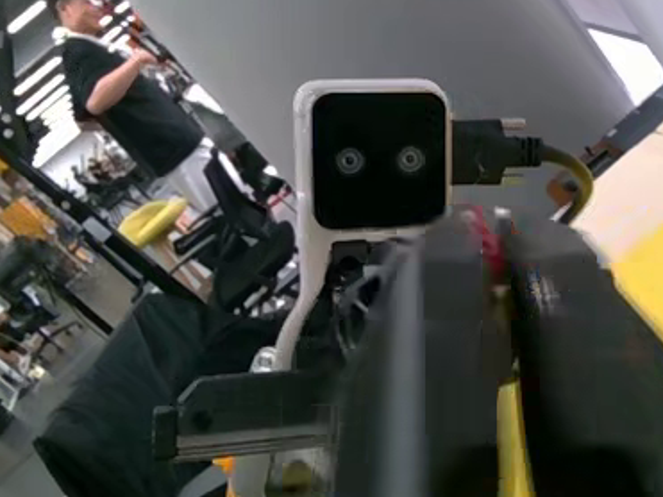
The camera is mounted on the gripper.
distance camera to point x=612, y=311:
71 millimeters
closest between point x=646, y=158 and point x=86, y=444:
Point x=646, y=158
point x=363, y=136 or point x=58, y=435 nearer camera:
Point x=363, y=136
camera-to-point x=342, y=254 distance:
217 millimeters
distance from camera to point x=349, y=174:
214 millimeters
